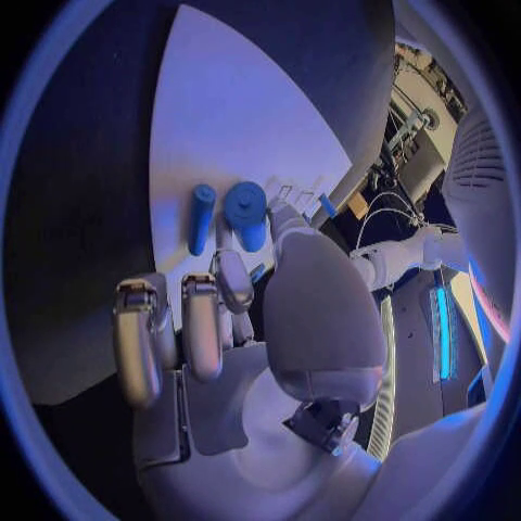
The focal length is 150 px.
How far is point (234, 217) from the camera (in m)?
0.12
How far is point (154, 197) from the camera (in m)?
0.07
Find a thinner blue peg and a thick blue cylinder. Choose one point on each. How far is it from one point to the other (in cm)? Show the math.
Thinner blue peg: pixel (200, 217), depth ≈ 8.9 cm
Thick blue cylinder: pixel (245, 213), depth ≈ 11.9 cm
Gap in the image plane ≈ 2.9 cm
Depth gap = 11.9 - 8.9 = 3.0 cm
Distance = sqrt(gap in the image plane^2 + depth gap^2) = sqrt(2.9^2 + 3.0^2) = 4.2 cm
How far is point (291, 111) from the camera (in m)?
0.09
